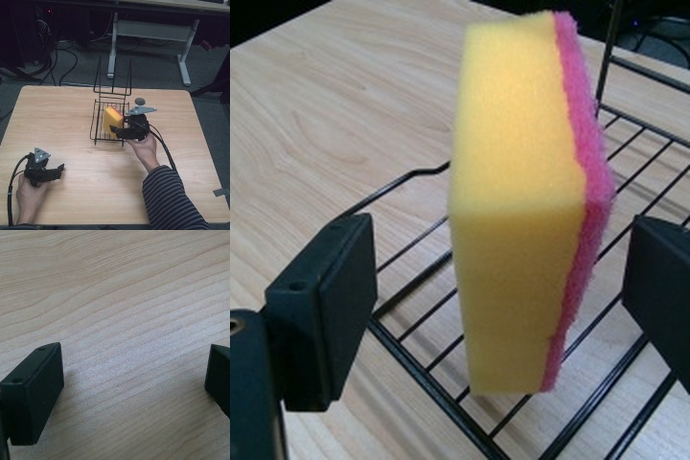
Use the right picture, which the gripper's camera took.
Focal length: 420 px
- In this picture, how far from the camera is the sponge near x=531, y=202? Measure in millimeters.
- Its depth is about 71 mm.
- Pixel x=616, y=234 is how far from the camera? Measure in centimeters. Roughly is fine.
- Roughly 24 cm.
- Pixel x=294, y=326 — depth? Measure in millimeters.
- Around 70 mm.
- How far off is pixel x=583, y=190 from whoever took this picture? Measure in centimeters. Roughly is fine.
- Roughly 7 cm from the viewpoint.
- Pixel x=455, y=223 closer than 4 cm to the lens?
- Nope.
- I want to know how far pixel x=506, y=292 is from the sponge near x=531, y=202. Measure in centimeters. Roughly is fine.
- About 3 cm.
